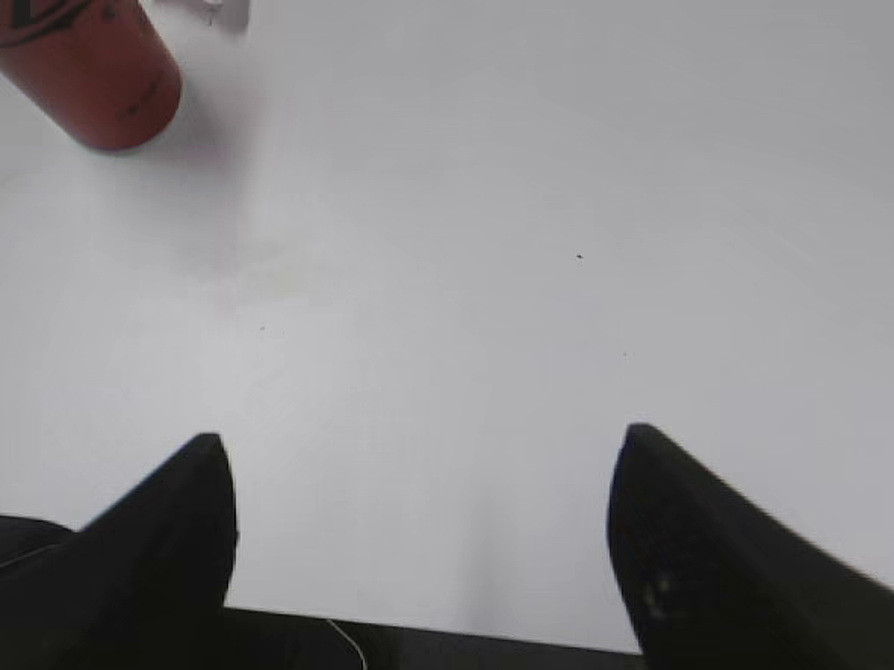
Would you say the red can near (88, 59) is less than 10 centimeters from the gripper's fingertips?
No
